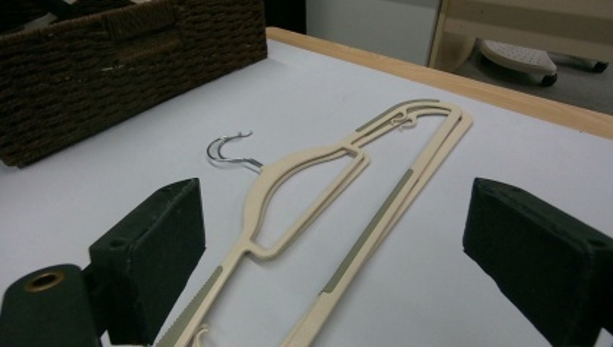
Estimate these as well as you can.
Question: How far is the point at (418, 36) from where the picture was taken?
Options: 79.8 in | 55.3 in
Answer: 55.3 in

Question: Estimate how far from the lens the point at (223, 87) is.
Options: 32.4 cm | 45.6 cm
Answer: 45.6 cm

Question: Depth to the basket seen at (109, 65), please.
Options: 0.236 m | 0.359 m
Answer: 0.359 m

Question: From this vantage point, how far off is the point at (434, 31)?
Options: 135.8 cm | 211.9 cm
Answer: 135.8 cm

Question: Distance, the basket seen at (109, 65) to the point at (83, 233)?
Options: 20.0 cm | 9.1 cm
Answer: 20.0 cm

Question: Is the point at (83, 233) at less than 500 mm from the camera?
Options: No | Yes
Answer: Yes

